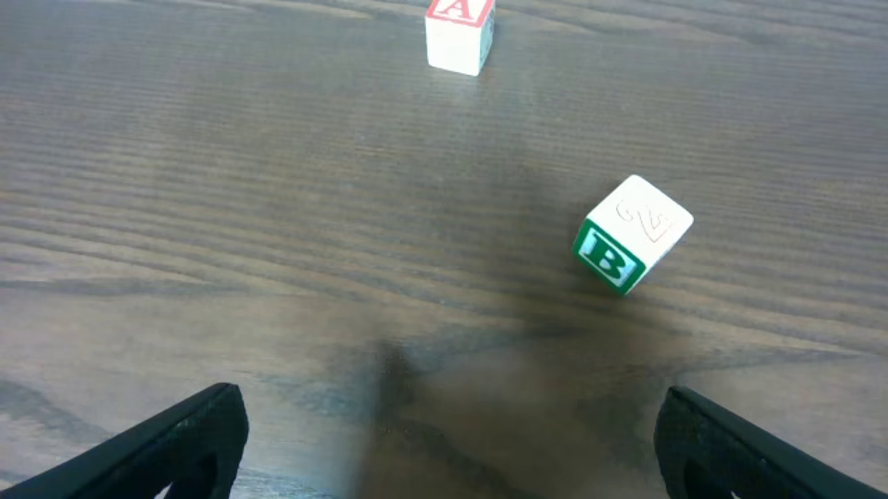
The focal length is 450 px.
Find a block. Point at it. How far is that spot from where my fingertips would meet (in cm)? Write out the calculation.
Where the fingertips would meet: at (442, 409), depth ~ 9.5 cm
Block: at (633, 228), depth ~ 17.1 cm
Forward = object depth - fingertip depth = 17.1 - 9.5 = 7.6 cm
Right of the fingertips ~ 7.2 cm
Down from the fingertips ~ -4.2 cm
Total distance = sqrt(forward**2 + right**2 + down**2) = sqrt(7.6**2 + 7.2**2 + (-4.2)**2) = 11.3 cm
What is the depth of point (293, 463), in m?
0.164
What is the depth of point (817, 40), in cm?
25.8
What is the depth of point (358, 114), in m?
0.238
